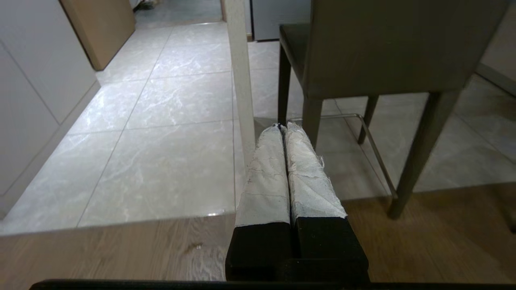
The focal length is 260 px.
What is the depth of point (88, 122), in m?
1.532
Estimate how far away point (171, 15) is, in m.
3.070
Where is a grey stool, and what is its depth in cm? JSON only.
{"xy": [375, 47], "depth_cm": 52.7}
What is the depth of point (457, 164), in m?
1.164
